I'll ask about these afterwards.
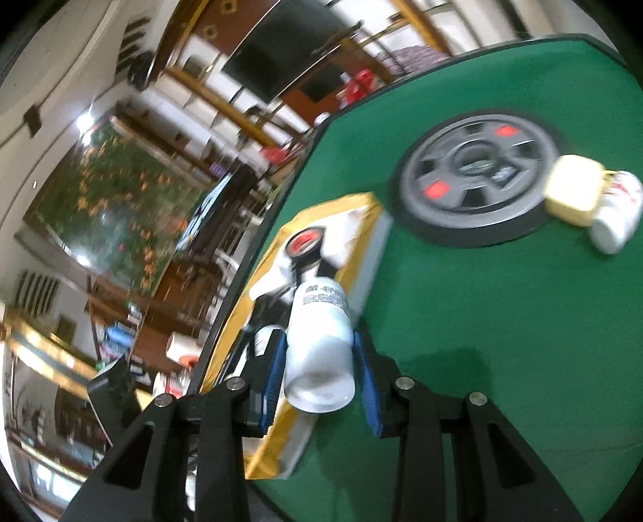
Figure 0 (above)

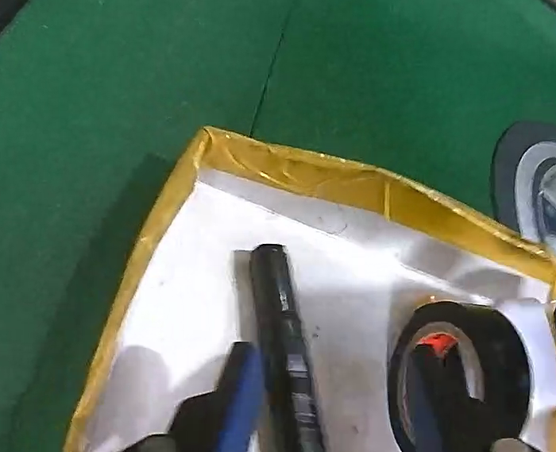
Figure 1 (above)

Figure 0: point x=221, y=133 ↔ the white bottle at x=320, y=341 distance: 331 centimeters
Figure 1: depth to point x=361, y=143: 24 centimeters
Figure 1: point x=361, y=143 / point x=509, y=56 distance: 23 centimeters
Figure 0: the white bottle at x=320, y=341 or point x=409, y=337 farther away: point x=409, y=337
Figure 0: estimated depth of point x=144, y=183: 241 centimeters
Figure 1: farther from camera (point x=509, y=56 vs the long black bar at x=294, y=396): point x=509, y=56
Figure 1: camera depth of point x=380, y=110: 26 centimeters
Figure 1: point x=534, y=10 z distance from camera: 48 centimeters
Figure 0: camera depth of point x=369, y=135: 42 centimeters
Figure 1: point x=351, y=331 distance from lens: 18 centimeters
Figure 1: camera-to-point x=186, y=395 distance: 14 centimeters
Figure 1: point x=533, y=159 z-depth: 30 centimeters
